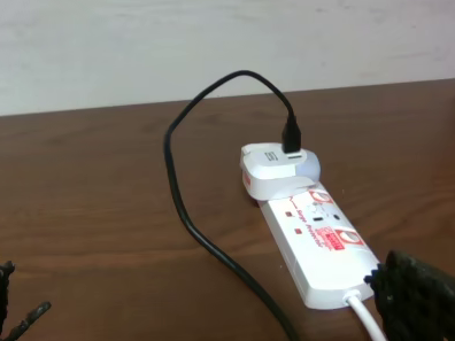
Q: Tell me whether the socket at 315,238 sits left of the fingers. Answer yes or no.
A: no
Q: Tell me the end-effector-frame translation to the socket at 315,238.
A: right: 10.8 cm, down: 11.7 cm, forward: 17.9 cm
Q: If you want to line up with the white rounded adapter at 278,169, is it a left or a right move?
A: right
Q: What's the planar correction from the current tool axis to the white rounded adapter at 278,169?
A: right: 8.6 cm, down: 8.2 cm
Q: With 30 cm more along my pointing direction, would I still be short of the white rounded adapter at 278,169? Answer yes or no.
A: no
